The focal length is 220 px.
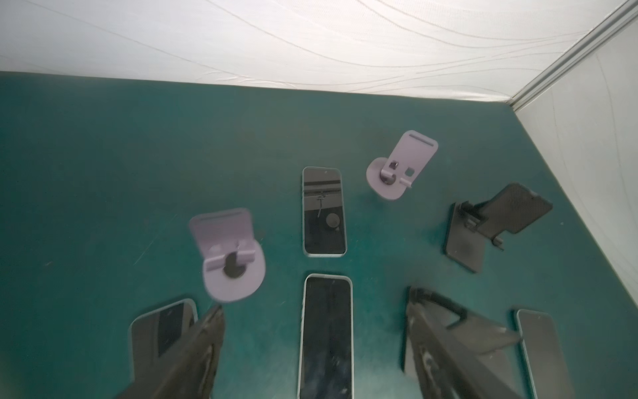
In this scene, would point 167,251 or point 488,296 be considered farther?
point 488,296

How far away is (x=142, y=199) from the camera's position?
1.096ft

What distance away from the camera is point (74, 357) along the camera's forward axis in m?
0.252

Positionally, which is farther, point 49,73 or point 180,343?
point 49,73

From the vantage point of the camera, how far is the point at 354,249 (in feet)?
1.222

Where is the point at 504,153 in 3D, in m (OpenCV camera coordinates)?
(0.468, -0.087, 0.553)

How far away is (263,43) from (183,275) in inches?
15.13

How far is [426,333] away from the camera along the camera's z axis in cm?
8.1

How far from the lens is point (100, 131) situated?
1.191 feet

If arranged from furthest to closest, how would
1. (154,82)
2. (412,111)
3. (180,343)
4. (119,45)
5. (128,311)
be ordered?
(412,111)
(154,82)
(119,45)
(128,311)
(180,343)

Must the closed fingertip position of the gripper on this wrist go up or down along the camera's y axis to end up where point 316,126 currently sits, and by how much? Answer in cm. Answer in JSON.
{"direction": "up", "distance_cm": 17.5}

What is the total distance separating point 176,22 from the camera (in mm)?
361

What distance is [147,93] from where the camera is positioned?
41.0 centimetres

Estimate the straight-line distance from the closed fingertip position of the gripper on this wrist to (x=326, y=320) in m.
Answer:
0.254

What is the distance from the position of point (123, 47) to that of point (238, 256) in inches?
15.62

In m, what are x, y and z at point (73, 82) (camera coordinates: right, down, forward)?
(-0.420, -0.176, 0.389)

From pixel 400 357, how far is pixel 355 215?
204 millimetres

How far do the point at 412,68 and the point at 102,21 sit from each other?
571 millimetres

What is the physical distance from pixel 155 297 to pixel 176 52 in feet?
1.247

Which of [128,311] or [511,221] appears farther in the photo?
[511,221]

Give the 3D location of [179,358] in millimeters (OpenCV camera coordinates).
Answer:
(-40, 46, 66)

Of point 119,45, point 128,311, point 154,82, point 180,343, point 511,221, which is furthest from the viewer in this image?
point 154,82

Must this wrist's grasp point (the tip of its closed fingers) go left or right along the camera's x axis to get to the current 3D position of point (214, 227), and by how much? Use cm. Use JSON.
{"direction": "left", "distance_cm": 10.3}

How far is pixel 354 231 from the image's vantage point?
386 mm

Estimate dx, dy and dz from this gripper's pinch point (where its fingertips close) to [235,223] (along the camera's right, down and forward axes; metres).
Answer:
(-0.084, -0.019, 0.143)

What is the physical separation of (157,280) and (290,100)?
1.231 feet

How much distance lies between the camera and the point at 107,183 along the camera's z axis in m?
0.333
